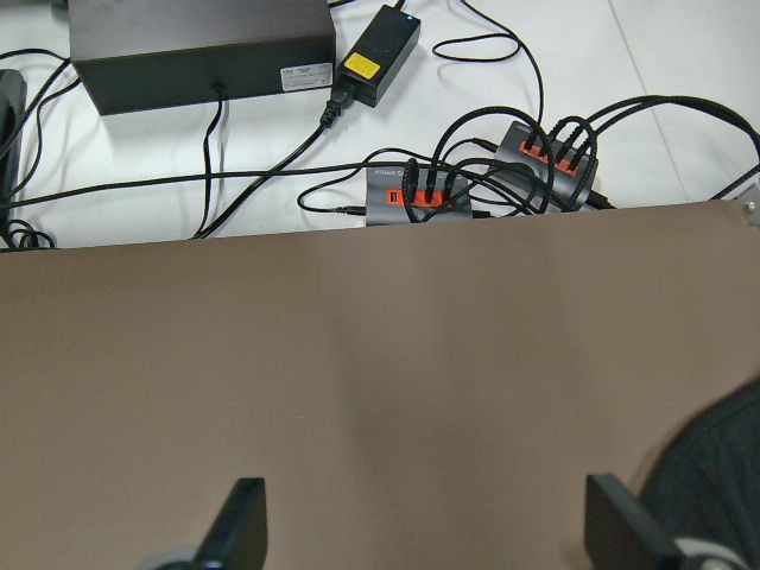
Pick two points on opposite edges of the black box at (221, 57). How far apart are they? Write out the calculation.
Real size ≈ 20.9 cm
Edge pixels: (71, 57), (334, 57)
Apparent size = 334 - 71 = 263 px
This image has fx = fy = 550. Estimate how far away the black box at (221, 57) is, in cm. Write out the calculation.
Distance from the camera = focal length × real size / apparent size = 550 × 20.9 / 263 = 43.7 cm
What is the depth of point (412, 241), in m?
0.400
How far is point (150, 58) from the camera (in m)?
0.437
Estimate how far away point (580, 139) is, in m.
0.537
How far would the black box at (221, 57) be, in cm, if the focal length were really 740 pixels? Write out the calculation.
Distance from the camera = focal length × real size / apparent size = 740 × 20.9 / 263 = 58.8 cm
